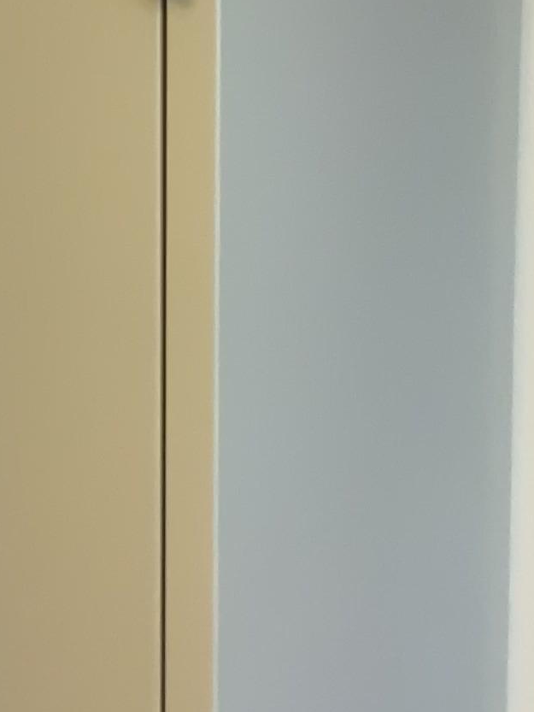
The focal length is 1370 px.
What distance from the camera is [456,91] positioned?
96 centimetres

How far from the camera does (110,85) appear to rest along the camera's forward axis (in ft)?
2.19

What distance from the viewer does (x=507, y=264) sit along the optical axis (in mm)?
1091

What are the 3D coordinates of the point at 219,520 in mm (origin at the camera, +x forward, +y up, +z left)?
(703, -82, 24)

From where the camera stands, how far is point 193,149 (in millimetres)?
652

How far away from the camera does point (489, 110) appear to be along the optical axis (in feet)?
3.36

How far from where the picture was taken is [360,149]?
808mm

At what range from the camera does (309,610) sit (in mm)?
811

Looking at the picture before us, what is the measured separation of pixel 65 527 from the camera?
0.73 m

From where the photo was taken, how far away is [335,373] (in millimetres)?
809
